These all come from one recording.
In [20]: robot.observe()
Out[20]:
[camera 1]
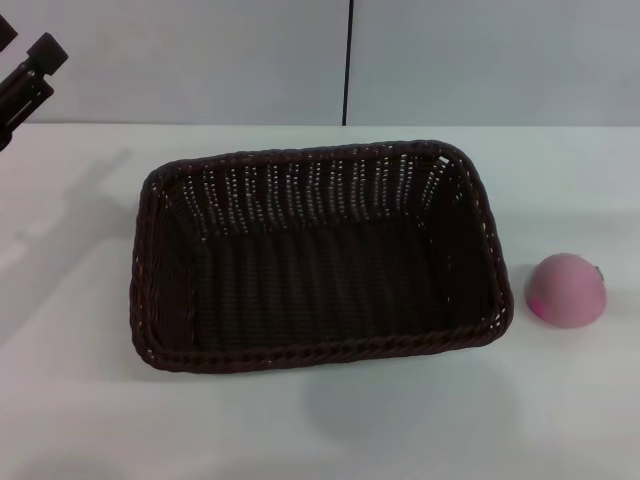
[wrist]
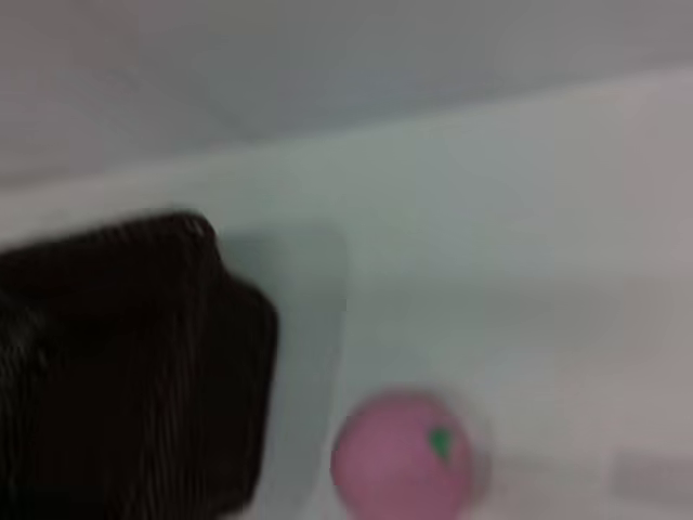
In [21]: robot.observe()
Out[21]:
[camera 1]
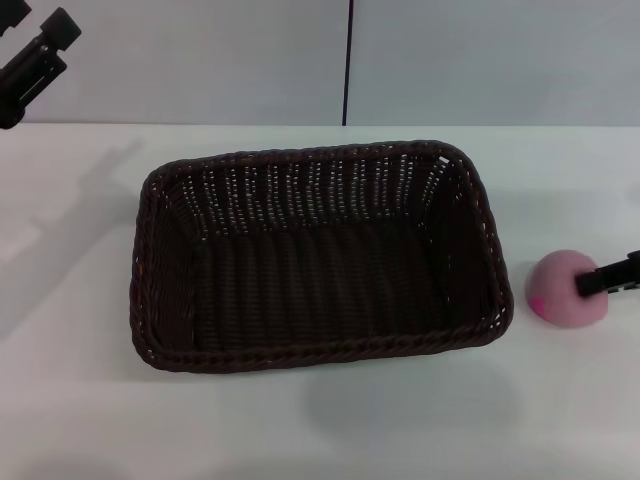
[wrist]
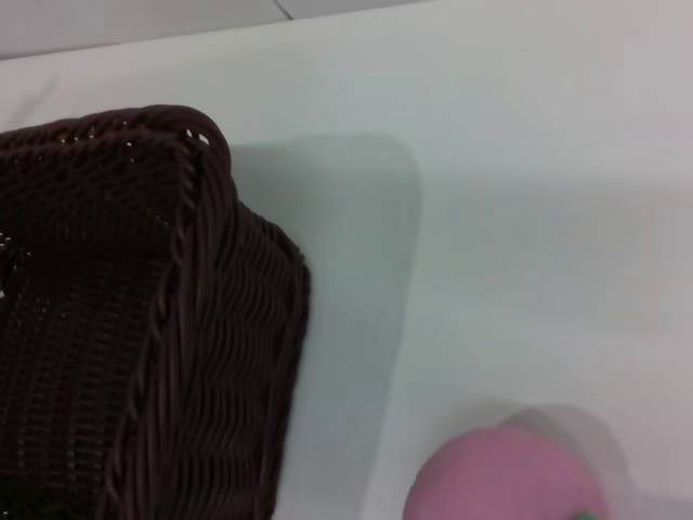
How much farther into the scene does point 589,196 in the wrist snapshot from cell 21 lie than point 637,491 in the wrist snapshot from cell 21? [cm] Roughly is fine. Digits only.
5
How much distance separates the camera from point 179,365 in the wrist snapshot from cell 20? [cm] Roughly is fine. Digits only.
38
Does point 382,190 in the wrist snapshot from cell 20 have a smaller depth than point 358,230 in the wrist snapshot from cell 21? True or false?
false
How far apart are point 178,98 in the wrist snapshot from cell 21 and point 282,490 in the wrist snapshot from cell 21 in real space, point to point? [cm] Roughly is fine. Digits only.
28
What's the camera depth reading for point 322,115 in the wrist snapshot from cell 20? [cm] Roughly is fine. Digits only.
53
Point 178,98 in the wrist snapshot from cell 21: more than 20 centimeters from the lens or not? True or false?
true
